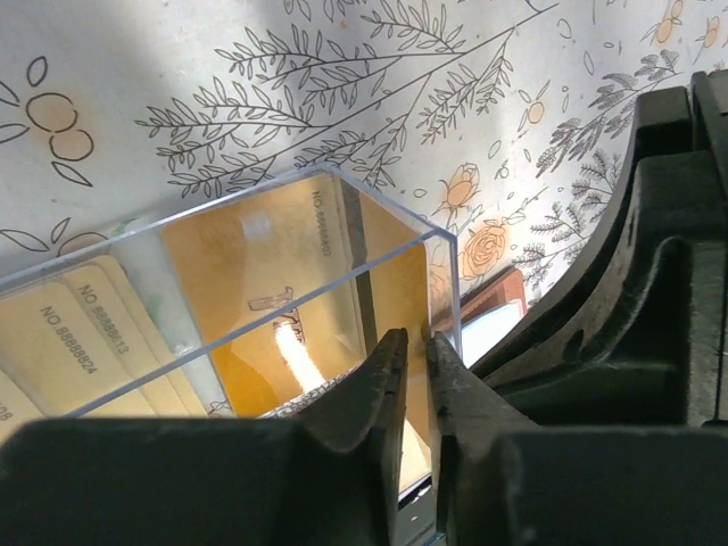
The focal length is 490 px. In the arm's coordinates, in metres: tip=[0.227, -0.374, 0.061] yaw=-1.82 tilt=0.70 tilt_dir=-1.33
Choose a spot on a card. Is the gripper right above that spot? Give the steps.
Card: at (58, 361)
Where the gripper would land: (345, 280)
Offset right in the picture ≈ -0.088 m
Offset up in the picture ≈ 0.004 m
Picture right, in the arm's axes = (cos(yaw), sin(yaw)) = (cos(-1.82), sin(-1.82)) = (-0.247, -0.969)
Picture up, in the arm's axes = (-sin(yaw), cos(yaw)) = (0.969, -0.247)
Move = offset right × picture right + offset up × picture up = -0.088 × (-0.247, -0.969) + 0.004 × (0.969, -0.247) = (0.026, 0.084) m
Goal = tip + move = (0.227, -0.374) + (0.026, 0.084) = (0.253, -0.290) m
Distance to move = √(0.026² + 0.084²) = 0.088 m
Lined up (within 0.02 m)? 0.088 ≥ 0.02, so no
